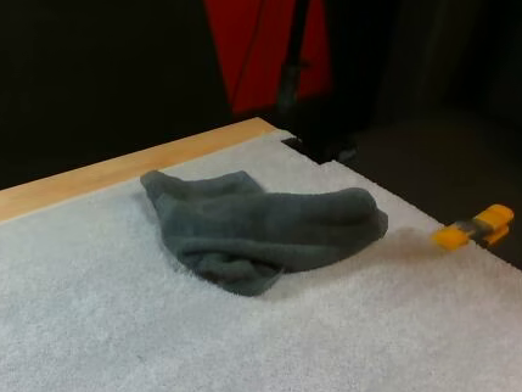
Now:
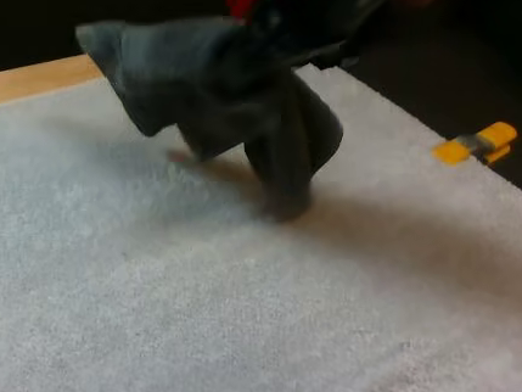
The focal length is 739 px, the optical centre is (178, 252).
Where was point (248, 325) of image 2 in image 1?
out of view
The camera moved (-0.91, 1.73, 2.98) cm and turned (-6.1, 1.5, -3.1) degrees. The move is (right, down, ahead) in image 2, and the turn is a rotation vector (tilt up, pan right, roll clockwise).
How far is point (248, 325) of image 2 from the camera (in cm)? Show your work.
In image 1: out of view, so can't triangulate
Estimated depth ≈ 56.5 cm
